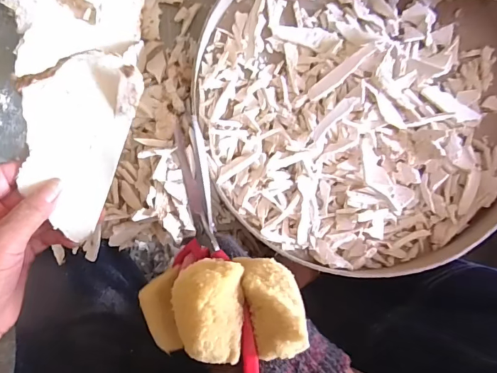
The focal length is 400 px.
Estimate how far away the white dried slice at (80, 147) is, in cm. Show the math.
Edge pixels: (111, 54), (53, 228)
True size ≈ 13.2 cm
Apparent size = √((111 − 53)² + (228 − 54)²) = 183 px
Distance = focal length × true size / apparent size = 400 × 13.2 / 183 = 28.9 cm
